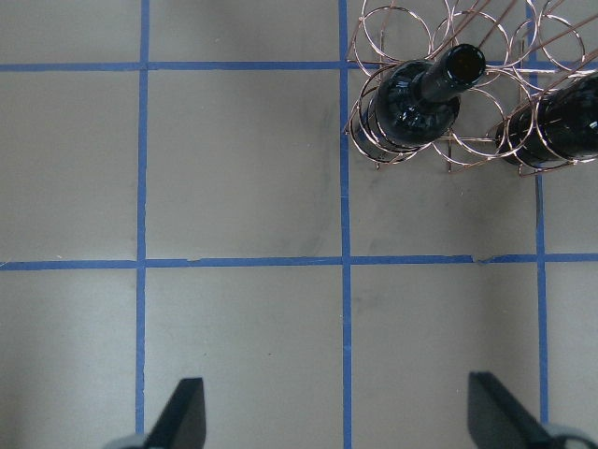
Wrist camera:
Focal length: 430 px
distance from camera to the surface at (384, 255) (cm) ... 52.1
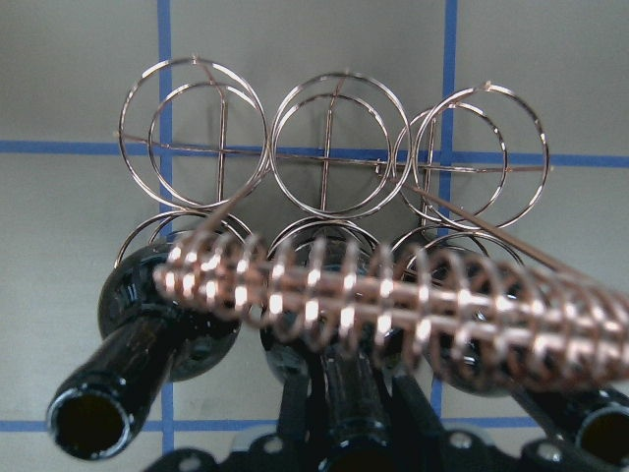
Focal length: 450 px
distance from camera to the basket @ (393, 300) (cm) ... 14.4
